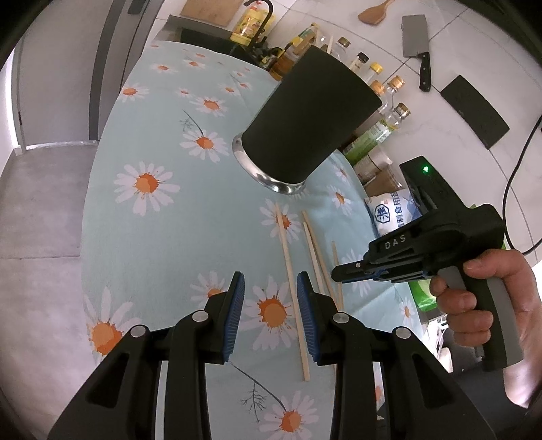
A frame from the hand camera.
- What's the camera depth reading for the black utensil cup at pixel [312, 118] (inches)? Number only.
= 7.3
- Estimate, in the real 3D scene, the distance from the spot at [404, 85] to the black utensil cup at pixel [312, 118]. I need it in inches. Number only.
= 16.6
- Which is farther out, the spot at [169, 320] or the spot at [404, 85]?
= spot at [404, 85]
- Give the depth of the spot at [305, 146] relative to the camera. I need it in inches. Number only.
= 8.4
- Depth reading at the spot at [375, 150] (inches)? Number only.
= 15.5
